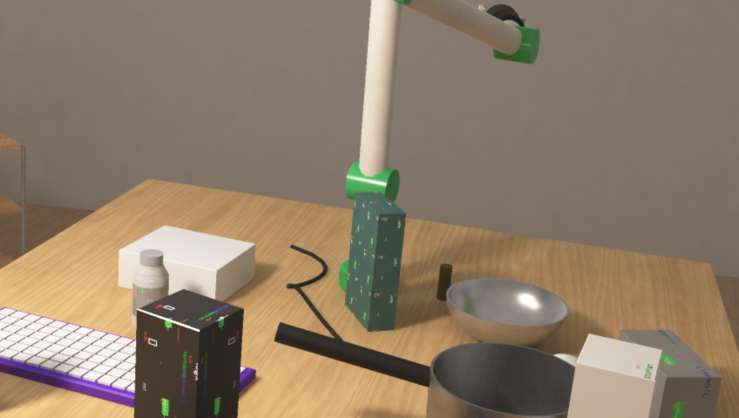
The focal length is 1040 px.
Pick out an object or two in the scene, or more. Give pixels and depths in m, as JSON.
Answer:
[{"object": "cylinder", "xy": [444, 280], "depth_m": 1.524}, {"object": "bottle", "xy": [149, 280], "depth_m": 1.327}, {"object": "box", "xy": [375, 260], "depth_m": 1.372}]

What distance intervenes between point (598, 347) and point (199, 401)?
0.363m

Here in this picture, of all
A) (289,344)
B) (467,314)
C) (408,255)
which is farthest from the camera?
(408,255)

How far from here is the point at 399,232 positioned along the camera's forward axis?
53.98 inches

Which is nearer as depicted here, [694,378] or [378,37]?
[694,378]

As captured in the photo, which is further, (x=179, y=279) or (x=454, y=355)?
(x=179, y=279)

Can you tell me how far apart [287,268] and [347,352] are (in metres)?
0.524

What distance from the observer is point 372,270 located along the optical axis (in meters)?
1.379

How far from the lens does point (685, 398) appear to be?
3.971 ft

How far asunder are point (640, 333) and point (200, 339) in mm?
653

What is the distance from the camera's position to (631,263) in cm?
177.3

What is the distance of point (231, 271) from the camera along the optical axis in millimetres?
1464

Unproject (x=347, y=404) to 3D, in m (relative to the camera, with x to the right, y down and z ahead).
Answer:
(-0.026, 0.226, 1.203)

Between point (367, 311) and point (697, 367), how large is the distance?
16.91 inches

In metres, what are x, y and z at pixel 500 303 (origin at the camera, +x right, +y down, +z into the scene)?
(0.187, 0.135, 1.488)

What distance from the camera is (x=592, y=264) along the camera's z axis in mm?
1751

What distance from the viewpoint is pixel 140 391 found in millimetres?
922

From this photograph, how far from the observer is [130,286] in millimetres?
1467
